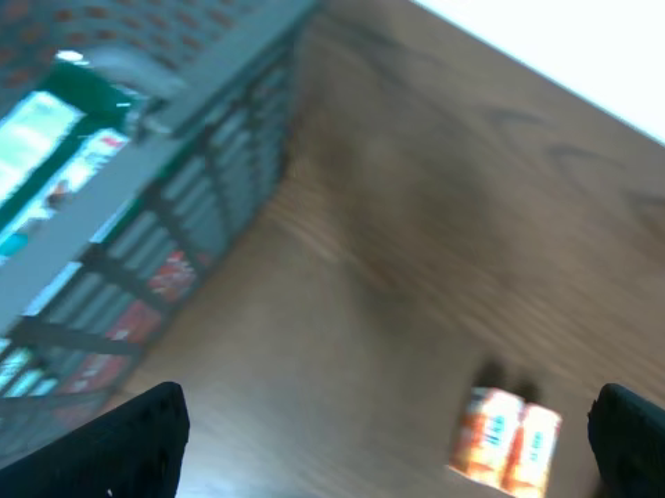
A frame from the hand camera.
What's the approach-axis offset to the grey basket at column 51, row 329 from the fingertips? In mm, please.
107 millimetres
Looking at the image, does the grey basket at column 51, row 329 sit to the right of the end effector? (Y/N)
N
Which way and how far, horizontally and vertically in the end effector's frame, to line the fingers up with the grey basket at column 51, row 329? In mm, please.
162 millimetres to the left / 59 millimetres down
